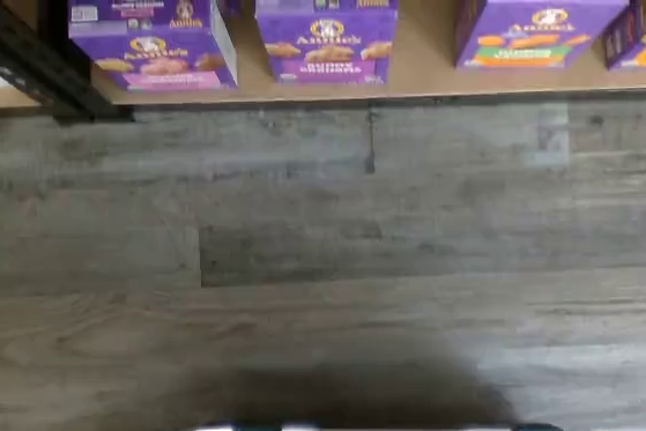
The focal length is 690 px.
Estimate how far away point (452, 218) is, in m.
0.94
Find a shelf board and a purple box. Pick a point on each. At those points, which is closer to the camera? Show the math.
Shelf board: pixel (424, 72), depth ~ 87.4 cm
Purple box: pixel (154, 45), depth ~ 70.9 cm
Compare the depths: 70.9 < 87.4
Closer to the camera: purple box
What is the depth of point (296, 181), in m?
0.94
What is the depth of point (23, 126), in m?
0.95
